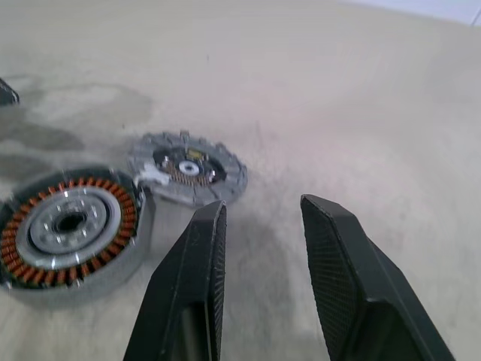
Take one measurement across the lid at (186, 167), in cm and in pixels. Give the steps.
Physical size: about 8.0 cm
Opposite edges: (132, 149), (244, 188)
Apparent size = sqrt((244 - 132)^2 + (188 - 149)^2) = 119 px
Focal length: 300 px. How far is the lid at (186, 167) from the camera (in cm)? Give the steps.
Depth = focal length * physical size / apparent size = 300 * 8.0 / 119 = 20.2 cm
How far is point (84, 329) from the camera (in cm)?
13.8
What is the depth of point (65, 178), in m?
0.18
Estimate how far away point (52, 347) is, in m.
0.13
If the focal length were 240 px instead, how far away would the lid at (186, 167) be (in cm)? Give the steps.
Depth = focal length * physical size / apparent size = 240 * 8.0 / 119 = 16.1 cm
